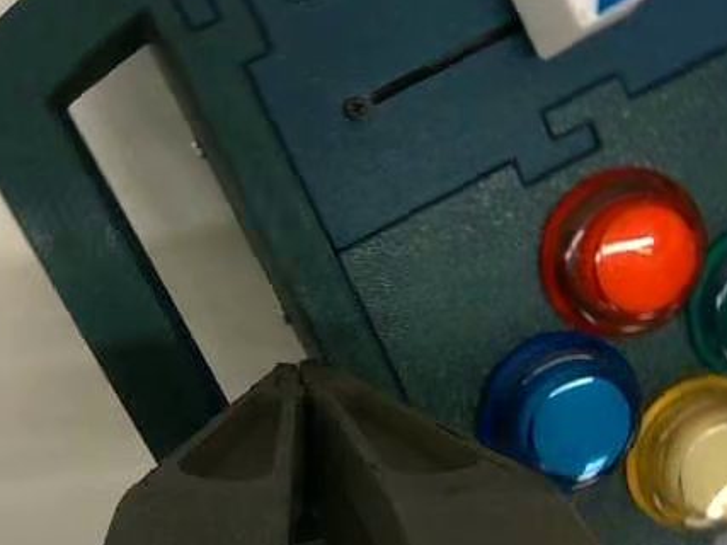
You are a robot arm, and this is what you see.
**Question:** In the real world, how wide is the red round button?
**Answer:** 3 cm

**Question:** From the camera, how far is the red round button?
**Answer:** 13 cm

